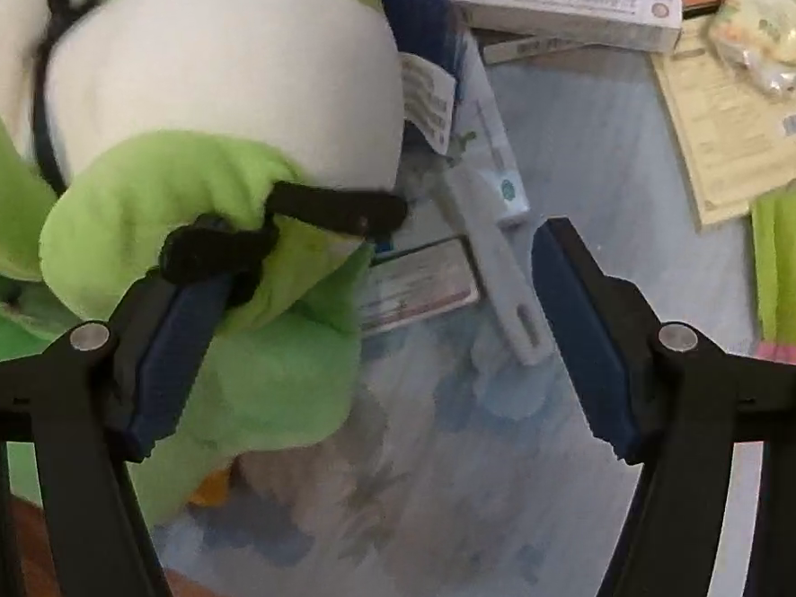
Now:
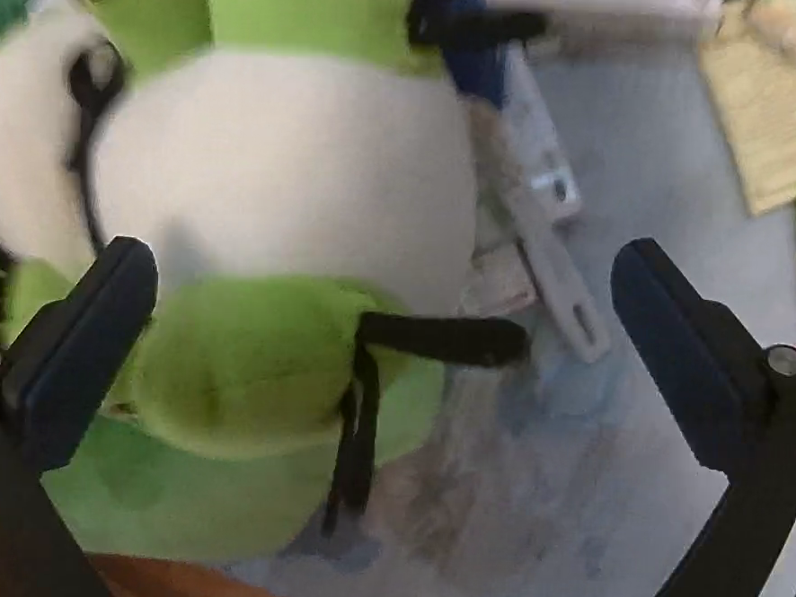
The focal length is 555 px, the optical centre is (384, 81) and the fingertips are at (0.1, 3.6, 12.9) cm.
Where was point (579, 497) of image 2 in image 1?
[516, 502]
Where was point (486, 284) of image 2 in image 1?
[429, 280]
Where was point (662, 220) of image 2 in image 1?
[608, 227]
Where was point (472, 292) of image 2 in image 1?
[414, 286]
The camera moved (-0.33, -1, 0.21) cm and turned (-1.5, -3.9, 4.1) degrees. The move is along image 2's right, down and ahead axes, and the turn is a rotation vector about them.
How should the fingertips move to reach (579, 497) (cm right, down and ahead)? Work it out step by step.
Match in image 1: (516, 502)
Lens distortion: too large to triangulate
Depth by eye ≈ 17.4 cm
Right of the camera ≈ 8.2 cm
Down from the camera ≈ 17.5 cm
Offset = (right, down, depth) - fingertips = (8.2, 17.5, 17.4) - (0.1, 3.6, 12.9) = (8.1, 13.9, 4.5) cm
Is that point where the fingertips would close? no
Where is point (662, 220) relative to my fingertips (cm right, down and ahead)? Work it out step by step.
Match in image 1: (608, 227)
Lens distortion: too large to triangulate
Depth by eye ≈ 21.5 cm
Right of the camera ≈ 12.1 cm
Down from the camera ≈ 6.1 cm
Offset = (right, down, depth) - fingertips = (12.1, 6.1, 21.5) - (0.1, 3.6, 12.9) = (12.0, 2.5, 8.6) cm
Is that point where the fingertips would close? no
